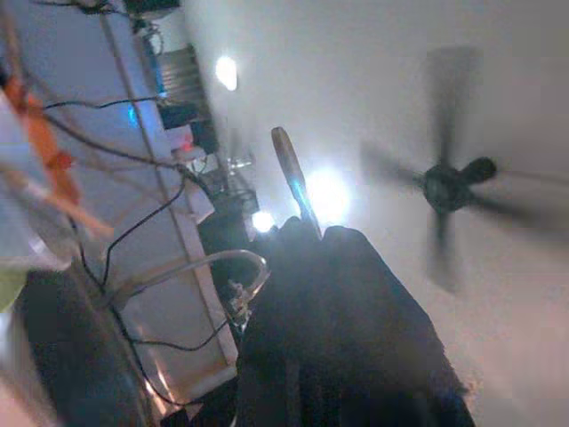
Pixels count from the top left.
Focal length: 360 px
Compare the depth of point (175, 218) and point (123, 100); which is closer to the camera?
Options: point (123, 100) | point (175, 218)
point (123, 100)
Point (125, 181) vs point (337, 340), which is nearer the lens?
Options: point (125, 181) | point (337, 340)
point (337, 340)
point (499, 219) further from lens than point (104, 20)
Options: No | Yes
No
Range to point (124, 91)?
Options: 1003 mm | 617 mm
617 mm
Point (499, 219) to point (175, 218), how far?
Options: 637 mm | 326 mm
637 mm
